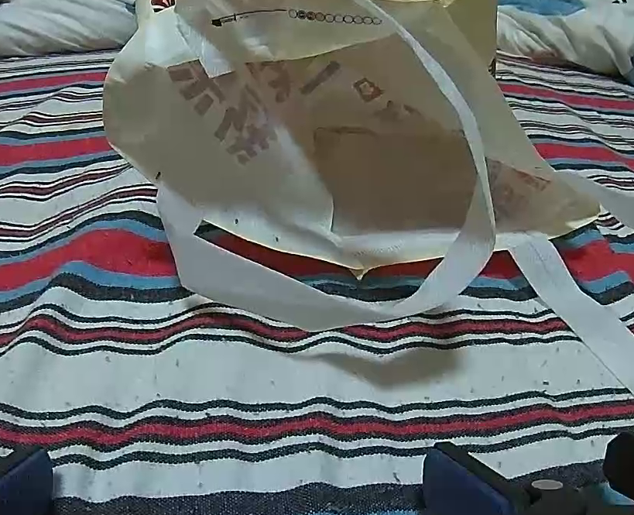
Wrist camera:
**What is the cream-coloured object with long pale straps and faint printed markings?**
A shopping bag

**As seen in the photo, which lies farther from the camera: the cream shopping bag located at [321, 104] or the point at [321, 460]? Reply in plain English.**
The cream shopping bag located at [321, 104], I'd say.

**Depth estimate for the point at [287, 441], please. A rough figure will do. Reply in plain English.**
Around 7 inches.

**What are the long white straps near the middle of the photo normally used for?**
Carrying something by hand or shoulder

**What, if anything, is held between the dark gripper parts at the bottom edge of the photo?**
The gripper does not appear to be holding anything.

